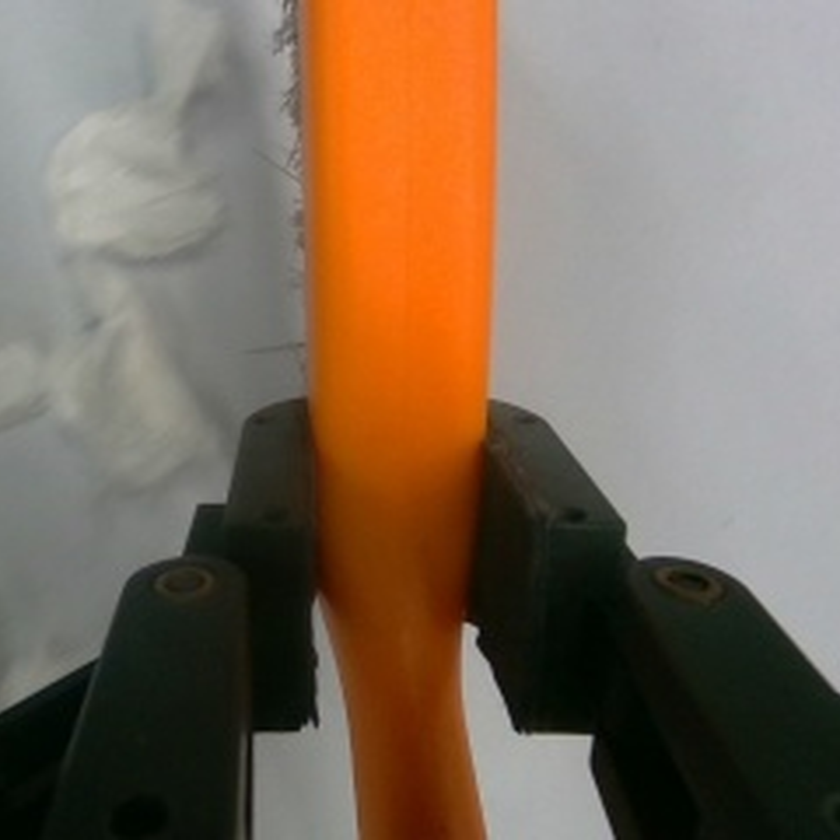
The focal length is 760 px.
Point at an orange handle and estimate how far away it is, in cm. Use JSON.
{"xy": [397, 54], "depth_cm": 8.2}
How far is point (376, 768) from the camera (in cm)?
10.2
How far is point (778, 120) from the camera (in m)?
0.208
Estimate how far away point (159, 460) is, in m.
0.181
